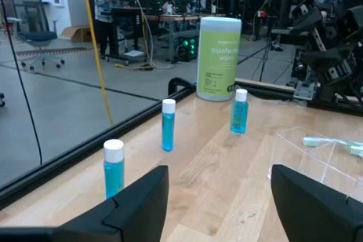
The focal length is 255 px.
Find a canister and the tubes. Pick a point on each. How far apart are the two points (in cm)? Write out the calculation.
Canister: at (219, 47), depth ≈ 64.4 cm
Tubes: at (168, 126), depth ≈ 45.5 cm
Offset in the image plane ≈ 22.8 cm
Depth offset = 64.4 − 45.5 = 18.9 cm
Distance = √(offset in the image plane² + depth offset²) = √(22.8² + 18.9²) = 29.6 cm
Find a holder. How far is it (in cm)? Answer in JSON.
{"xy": [310, 154], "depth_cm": 48.6}
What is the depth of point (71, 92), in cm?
322.5
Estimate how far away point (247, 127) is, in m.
0.579
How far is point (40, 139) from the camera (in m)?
2.152
